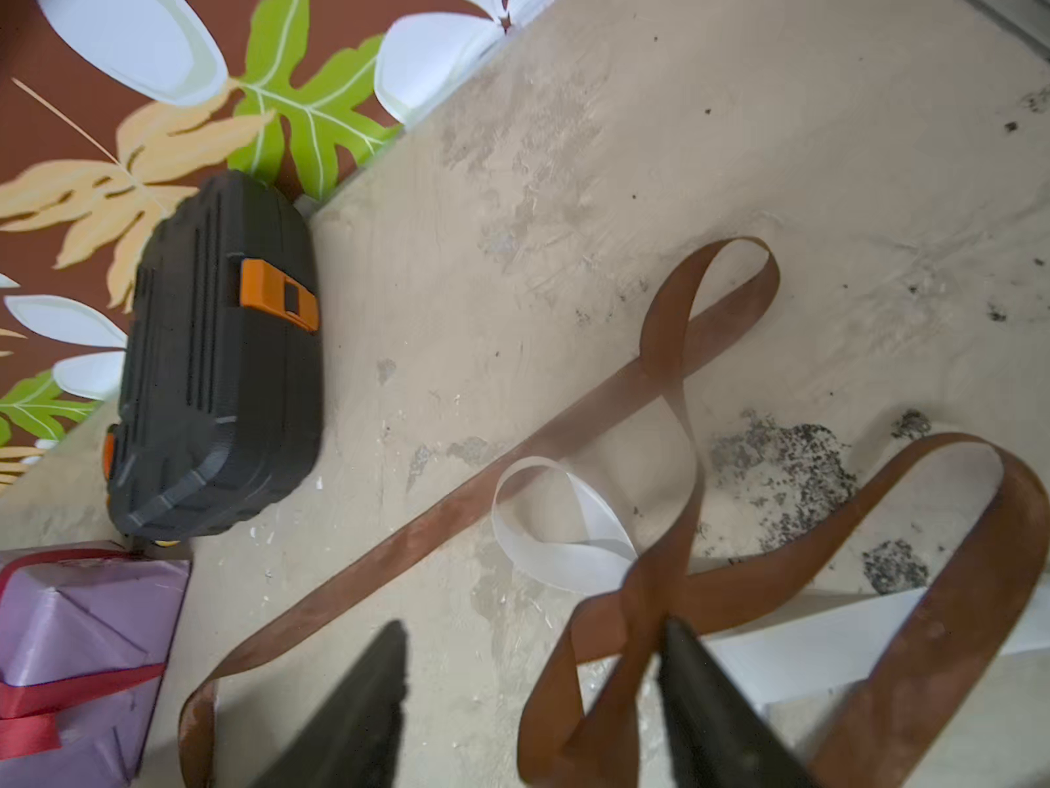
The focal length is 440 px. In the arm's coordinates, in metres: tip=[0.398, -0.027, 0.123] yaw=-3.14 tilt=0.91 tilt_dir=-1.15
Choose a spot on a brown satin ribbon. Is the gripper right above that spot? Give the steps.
Brown satin ribbon: pixel (894, 718)
Where the gripper would land: (653, 604)
Gap right in the image ≈ 0.075 m
Gap up in the image ≈ -0.026 m
Image right, in the arm's axes = (cos(yaw), sin(yaw)) = (cos(-3.14), sin(-3.14)) = (-1.000, -0.002)
Image up, in the arm's axes = (-sin(yaw), cos(yaw)) = (0.002, -1.000)
Move = gap right × image right + gap up × image up = 0.075 × (-1.000, -0.002) + (-0.026) × (0.002, -1.000) = (-0.075, 0.026) m
Target = tip + move = (0.398, -0.027) + (-0.075, 0.026) = (0.323, -0.001) m
Distance to move = √((-0.075)² + 0.026²) = 0.079 m
Lined up (within 0.02 m)? 0.079 ≥ 0.02, so no
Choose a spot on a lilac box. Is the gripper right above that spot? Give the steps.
Lilac box: pixel (88, 616)
Where the gripper would land: (653, 604)
Gap right in the image ≈ -0.353 m
Gap up in the image ≈ -0.019 m
Image right, in the arm's axes = (cos(yaw), sin(yaw)) = (cos(-3.14), sin(-3.14)) = (-1.000, -0.002)
Image up, in the arm's axes = (-sin(yaw), cos(yaw)) = (0.002, -1.000)
Move = gap right × image right + gap up × image up = -0.353 × (-1.000, -0.002) + (-0.019) × (0.002, -1.000) = (0.353, 0.020) m
Target = tip + move = (0.398, -0.027) + (0.353, 0.020) = (0.751, -0.007) m
Distance to move = √(0.353² + 0.020²) = 0.354 m
Lined up (within 0.02 m)? 0.354 ≥ 0.02, so no
